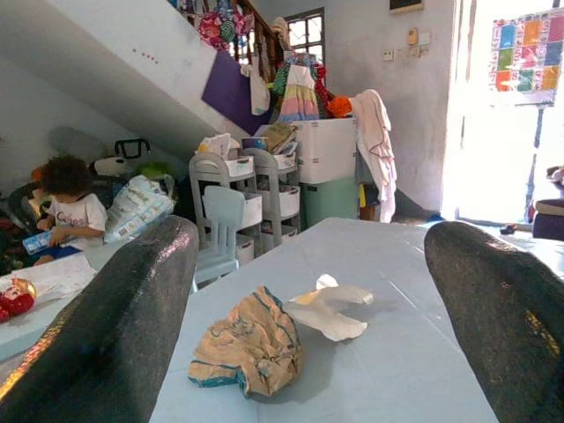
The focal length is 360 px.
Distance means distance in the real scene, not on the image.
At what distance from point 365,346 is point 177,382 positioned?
7.62 inches

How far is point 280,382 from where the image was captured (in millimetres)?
290

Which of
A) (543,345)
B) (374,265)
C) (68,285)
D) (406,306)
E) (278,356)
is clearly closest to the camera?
(543,345)

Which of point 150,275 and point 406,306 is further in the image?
point 406,306

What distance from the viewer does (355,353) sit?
370mm

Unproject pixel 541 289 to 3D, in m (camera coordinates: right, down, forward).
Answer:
(0.047, 0.015, 0.064)

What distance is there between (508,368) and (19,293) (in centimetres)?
122.7

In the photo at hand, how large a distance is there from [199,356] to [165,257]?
31.7 cm

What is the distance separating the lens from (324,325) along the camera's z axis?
38.5 centimetres

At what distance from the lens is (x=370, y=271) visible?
22.43 inches

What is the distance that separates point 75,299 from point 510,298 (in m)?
0.08

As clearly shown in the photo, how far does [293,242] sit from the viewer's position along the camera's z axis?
29.34 inches

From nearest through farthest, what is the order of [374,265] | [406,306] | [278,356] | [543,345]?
[543,345], [278,356], [406,306], [374,265]

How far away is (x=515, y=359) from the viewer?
0.07m

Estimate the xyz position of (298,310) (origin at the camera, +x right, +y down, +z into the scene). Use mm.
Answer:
(20, 114, 383)

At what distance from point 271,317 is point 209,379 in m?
0.08

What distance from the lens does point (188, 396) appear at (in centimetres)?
32.2

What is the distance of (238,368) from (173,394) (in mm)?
67

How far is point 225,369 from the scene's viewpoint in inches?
12.97

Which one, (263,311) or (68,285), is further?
(68,285)

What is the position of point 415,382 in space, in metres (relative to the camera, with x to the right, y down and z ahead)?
(0.125, 0.164, 0.328)

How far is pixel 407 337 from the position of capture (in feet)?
1.29
